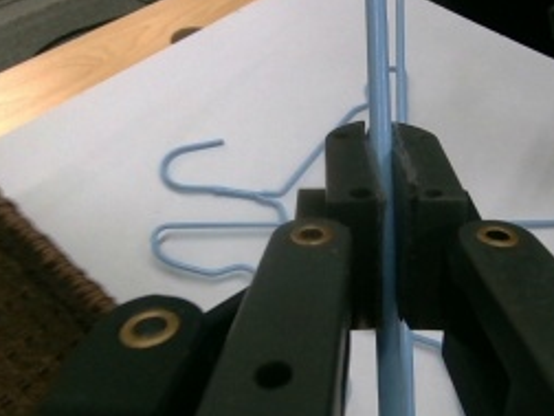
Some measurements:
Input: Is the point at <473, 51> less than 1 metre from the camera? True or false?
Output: True
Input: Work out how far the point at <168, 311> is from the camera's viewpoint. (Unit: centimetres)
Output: 6.9 centimetres
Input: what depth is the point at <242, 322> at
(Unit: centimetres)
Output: 6.2 centimetres
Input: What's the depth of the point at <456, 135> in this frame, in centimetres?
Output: 43.4 centimetres
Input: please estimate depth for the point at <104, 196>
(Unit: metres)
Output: 0.380 metres
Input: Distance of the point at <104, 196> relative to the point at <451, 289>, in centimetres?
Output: 34.0 centimetres
